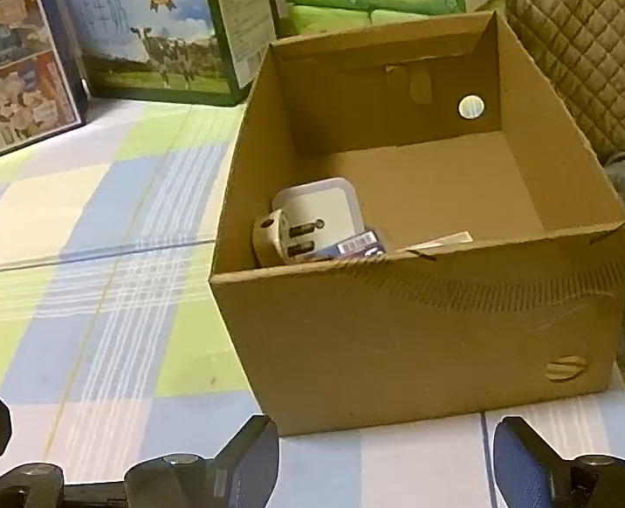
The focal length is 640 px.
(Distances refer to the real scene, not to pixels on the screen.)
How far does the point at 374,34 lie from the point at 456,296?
1.095 feet

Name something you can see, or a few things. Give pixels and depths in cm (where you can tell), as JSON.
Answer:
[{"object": "quilted chair", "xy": [622, 21], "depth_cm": 80.8}, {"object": "white plug adapter", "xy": [304, 221]}, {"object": "open cardboard box", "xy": [432, 342], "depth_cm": 34.4}]

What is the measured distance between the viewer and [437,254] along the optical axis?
30.8cm

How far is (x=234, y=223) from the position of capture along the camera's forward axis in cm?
39.6

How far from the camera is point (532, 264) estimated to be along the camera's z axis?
31.0 cm

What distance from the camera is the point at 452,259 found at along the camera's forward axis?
309 millimetres

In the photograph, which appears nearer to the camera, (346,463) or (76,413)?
(346,463)

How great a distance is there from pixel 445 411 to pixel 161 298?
26.6 cm

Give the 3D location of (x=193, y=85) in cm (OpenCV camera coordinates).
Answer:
(-15.2, -21.1, 79.5)

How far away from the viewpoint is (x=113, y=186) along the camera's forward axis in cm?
70.2

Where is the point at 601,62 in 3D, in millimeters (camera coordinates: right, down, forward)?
(407, -279, 842)

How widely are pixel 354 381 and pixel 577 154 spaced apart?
19.2cm

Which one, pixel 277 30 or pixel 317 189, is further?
pixel 277 30

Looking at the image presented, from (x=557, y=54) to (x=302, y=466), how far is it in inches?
27.82

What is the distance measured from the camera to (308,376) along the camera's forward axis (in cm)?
36.3

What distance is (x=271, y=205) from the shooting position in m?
0.506

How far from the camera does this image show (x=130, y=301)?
0.544 m

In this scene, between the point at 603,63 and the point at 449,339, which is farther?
the point at 603,63
